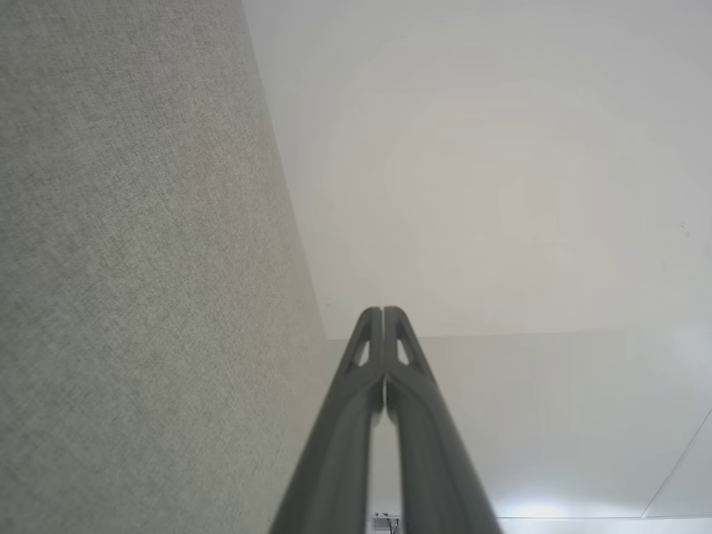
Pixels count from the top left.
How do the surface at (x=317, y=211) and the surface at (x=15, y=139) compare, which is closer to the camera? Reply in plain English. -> I'd say the surface at (x=15, y=139).
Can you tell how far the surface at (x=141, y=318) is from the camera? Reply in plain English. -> It's 18.0 cm away.
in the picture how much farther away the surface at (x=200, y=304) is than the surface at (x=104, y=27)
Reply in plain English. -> Something like 6.2 cm.
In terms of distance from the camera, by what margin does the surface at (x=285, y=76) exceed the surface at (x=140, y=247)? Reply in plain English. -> By about 36.0 cm.
